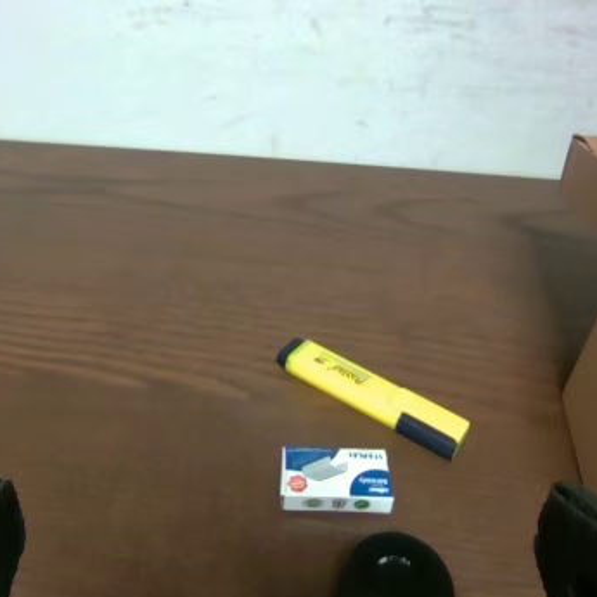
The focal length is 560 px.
> Please say if the yellow highlighter is on the left or right of the tool.
Right.
> how far in front of the tool tip is the yellow highlighter, along the approach
180 mm.
